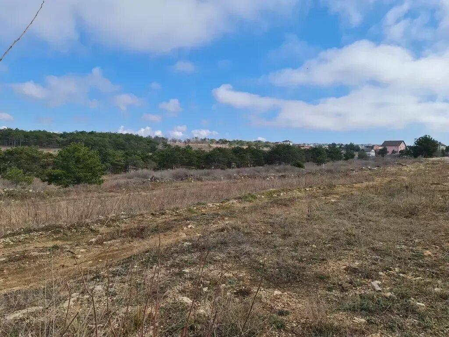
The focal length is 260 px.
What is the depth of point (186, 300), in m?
2.963
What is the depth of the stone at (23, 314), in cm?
261.3
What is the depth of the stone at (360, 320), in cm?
265.4
